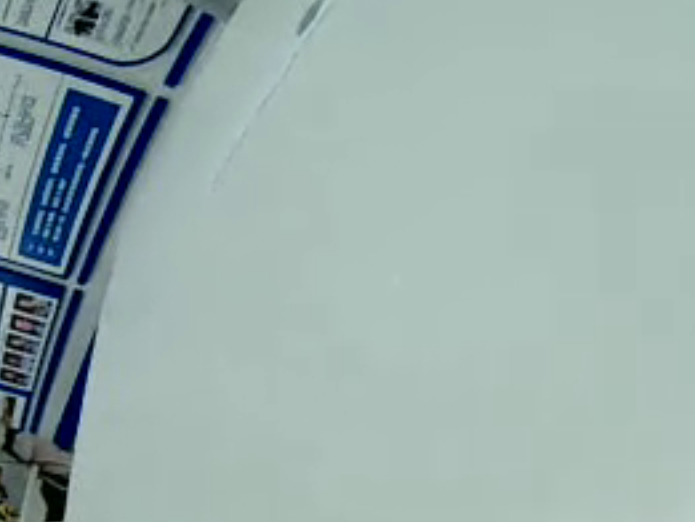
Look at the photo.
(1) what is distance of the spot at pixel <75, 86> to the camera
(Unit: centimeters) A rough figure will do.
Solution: 206
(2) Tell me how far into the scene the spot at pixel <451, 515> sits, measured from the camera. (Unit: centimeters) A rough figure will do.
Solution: 12
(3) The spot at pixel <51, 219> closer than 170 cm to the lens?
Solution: No
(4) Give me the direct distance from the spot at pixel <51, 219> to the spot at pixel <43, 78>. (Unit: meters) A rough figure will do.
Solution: 0.74
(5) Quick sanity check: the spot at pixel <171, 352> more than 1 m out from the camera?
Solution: No
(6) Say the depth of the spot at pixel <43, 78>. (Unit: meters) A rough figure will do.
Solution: 2.00
